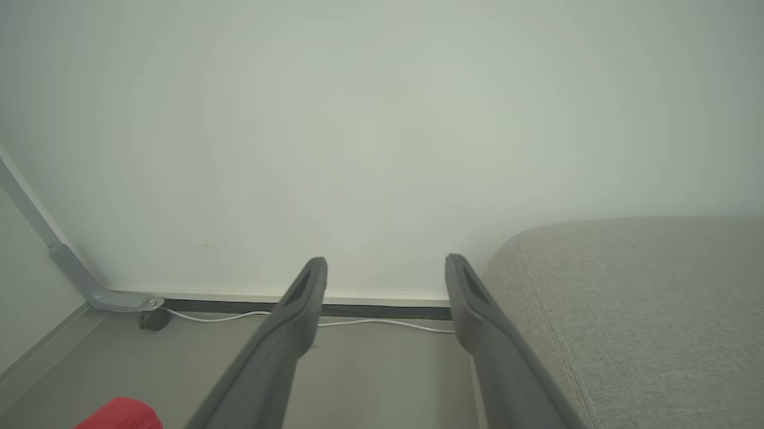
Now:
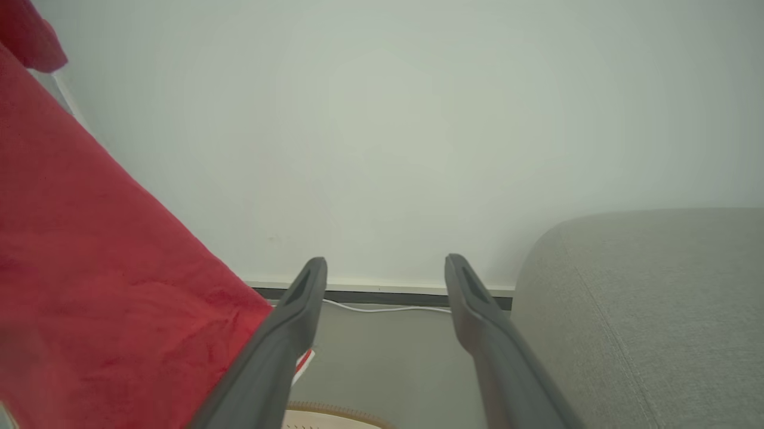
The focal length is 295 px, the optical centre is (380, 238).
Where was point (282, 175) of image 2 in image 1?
[213, 173]
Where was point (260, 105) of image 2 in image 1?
[181, 91]
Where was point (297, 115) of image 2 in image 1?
[225, 104]
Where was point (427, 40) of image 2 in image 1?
[371, 19]
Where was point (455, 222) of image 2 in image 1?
[411, 228]
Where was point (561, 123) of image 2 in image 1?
[523, 121]
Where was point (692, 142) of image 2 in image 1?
[661, 144]
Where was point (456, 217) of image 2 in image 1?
[412, 222]
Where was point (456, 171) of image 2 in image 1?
[411, 172]
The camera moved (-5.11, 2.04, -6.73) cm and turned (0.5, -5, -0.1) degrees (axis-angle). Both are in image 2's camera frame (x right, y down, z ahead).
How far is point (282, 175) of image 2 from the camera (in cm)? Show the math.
In image 1: (213, 173)
Lens distortion: small
Corrected for the turn = (213, 173) rotated by (-0.5, 5, 0.1) degrees = (246, 178)
Shift in x = 246 − 282 = -36 px
Pixels from centre = 246 − 380 = -134 px
Depth = (focal length × move right − pixels from centre × move ahead) / shift = (295 × (-5.11) − (-134) × (-6.73)) / (-36) = (-1507.45 − 901.82) / (-36) = -2409.27 / (-36) = 66.9 cm
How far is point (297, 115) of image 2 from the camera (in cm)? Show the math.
In image 1: (225, 104)
Lens distortion: small
Corrected for the turn = (225, 104) rotated by (-0.5, 5, 0.1) degrees = (257, 112)
Shift in x = 257 − 297 = -40 px
Pixels from centre = 257 − 380 = -123 px
Depth = (focal length × move right − pixels from centre × move ahead) / shift = (295 × (-5.11) − (-123) × (-6.73)) / (-40) = (-1507.45 − 827.79) / (-40) = -2335.24 / (-40) = 58.4 cm
